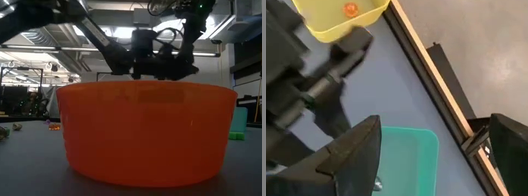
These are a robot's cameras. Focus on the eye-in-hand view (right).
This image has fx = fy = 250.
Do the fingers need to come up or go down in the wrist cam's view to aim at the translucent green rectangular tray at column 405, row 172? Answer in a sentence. The answer is down.
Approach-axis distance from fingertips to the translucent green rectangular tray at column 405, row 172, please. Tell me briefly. About 21.9 cm along the axis.
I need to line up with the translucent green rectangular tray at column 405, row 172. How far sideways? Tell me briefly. 1.9 cm left or so.
